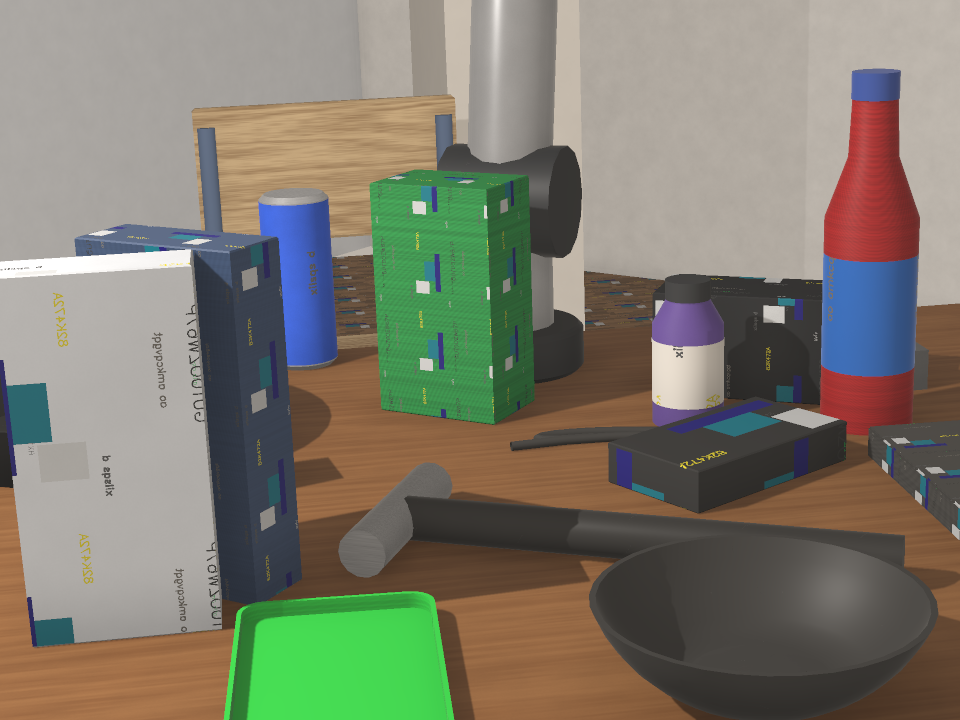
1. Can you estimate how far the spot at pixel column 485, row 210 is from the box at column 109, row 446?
About 37.1 cm
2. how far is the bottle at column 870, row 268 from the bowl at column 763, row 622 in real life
About 33.3 cm
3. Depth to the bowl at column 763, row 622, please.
About 77.6 cm
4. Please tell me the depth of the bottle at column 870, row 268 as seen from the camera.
About 103.2 cm
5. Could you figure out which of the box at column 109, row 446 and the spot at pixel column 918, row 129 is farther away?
The spot at pixel column 918, row 129
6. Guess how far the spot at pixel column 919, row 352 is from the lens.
About 114.6 cm
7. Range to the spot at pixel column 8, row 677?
About 76.7 cm
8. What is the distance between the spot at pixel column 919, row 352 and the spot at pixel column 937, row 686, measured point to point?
About 45.8 cm
